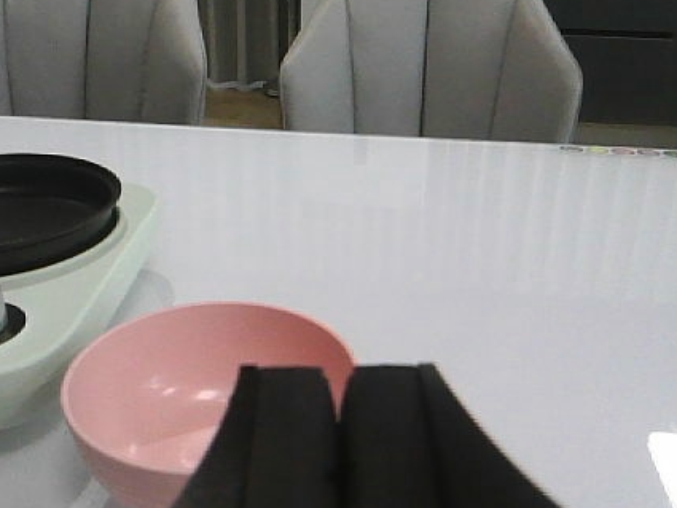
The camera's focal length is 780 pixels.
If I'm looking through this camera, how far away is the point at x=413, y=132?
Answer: Approximately 1352 millimeters.
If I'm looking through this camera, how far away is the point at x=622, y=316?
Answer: Approximately 550 millimeters.
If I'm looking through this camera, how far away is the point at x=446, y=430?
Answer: Approximately 94 millimeters.
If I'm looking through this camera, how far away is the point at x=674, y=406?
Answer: Approximately 459 millimeters.
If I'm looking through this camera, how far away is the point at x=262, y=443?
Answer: Approximately 93 millimeters.
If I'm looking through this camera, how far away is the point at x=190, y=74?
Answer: Approximately 1235 millimeters.
